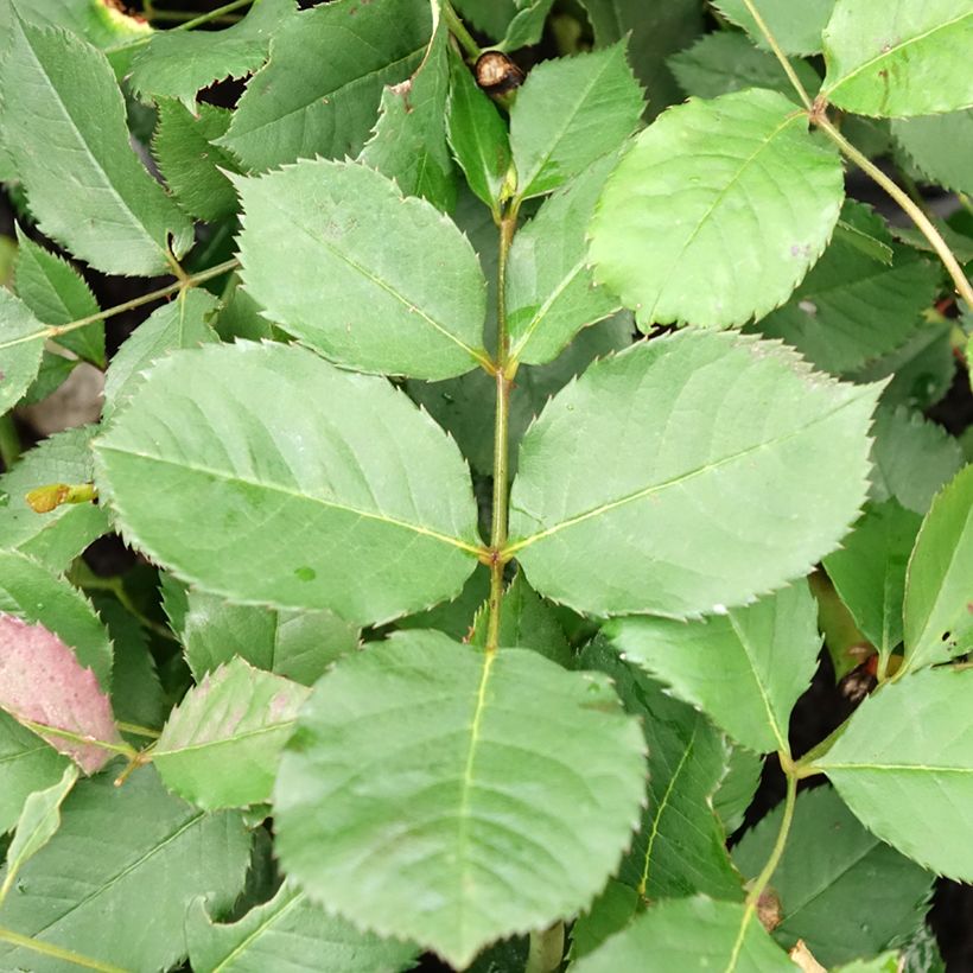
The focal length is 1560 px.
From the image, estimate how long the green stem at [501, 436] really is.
I'd put the green stem at [501, 436] at 5.3 centimetres.
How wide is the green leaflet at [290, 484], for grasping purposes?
roughly 2.7 centimetres
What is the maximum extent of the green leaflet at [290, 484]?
Somewhere around 4.2 centimetres.
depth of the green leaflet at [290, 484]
About 17.1 centimetres.
